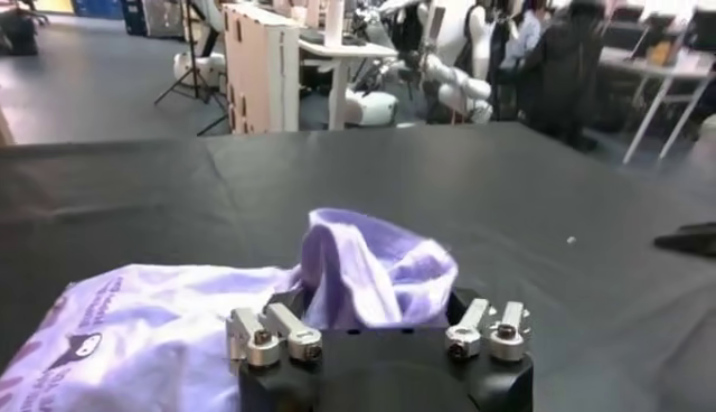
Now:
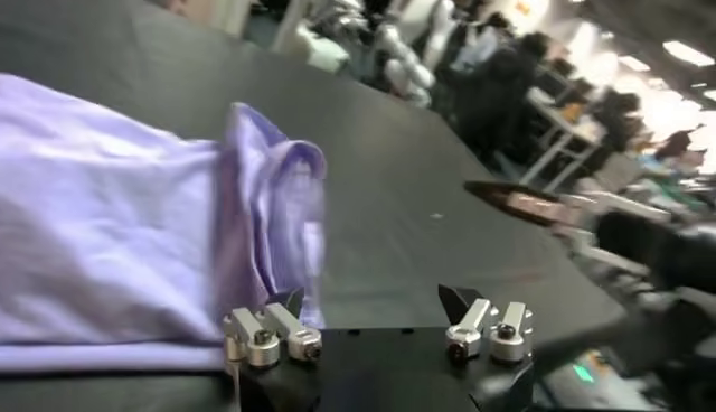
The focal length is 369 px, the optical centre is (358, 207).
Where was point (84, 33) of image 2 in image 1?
[177, 186]
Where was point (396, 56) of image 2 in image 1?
[446, 81]
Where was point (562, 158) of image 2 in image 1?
[669, 107]
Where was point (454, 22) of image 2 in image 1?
[492, 25]
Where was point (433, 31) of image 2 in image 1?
[474, 43]
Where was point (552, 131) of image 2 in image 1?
[643, 84]
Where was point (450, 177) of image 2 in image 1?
[563, 186]
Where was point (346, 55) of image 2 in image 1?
[394, 99]
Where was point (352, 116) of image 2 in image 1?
[433, 163]
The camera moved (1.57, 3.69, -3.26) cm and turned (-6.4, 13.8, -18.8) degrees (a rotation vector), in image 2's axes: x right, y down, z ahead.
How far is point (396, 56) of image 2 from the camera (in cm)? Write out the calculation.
Match in image 1: (446, 81)
Lens distortion: small
Without the rotation = (446, 81) rotated by (6.4, -13.8, 18.8) degrees = (401, 61)
Shift in x = 401 - 396 = 5 px, too small to triangulate
Depth ≈ 176.3 cm
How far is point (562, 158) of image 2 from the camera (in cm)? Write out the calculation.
Match in image 1: (669, 107)
Lens distortion: small
Without the rotation = (669, 107) rotated by (6.4, -13.8, 18.8) degrees = (564, 161)
Shift in y = 161 - 158 = 3 px, too small to triangulate
Depth ≈ 364.0 cm
